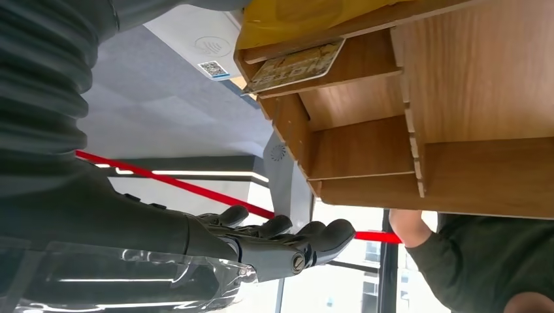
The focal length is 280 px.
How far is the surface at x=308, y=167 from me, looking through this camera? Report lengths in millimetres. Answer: 222 millimeters.
